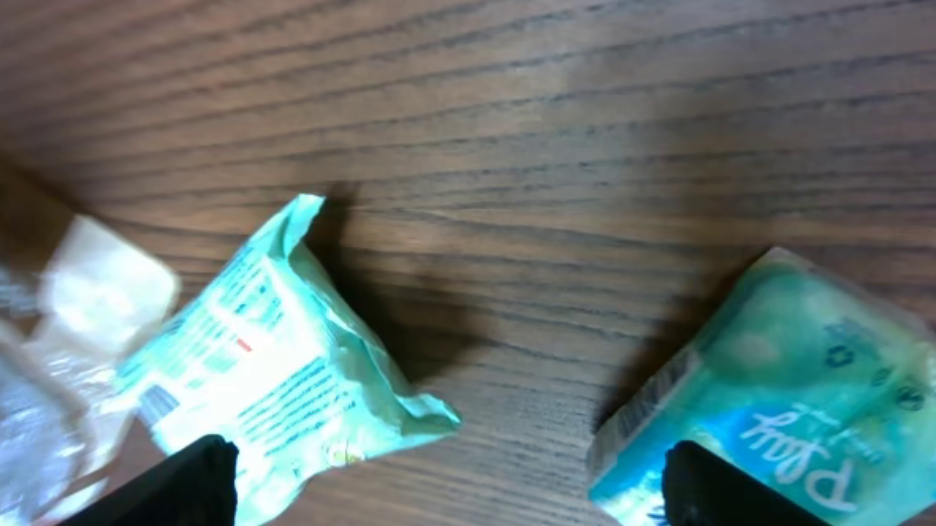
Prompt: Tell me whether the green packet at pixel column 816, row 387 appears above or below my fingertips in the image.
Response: above

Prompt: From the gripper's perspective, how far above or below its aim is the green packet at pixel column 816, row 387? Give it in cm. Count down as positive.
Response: -0.9

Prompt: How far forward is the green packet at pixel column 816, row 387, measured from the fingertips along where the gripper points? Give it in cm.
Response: 1.2

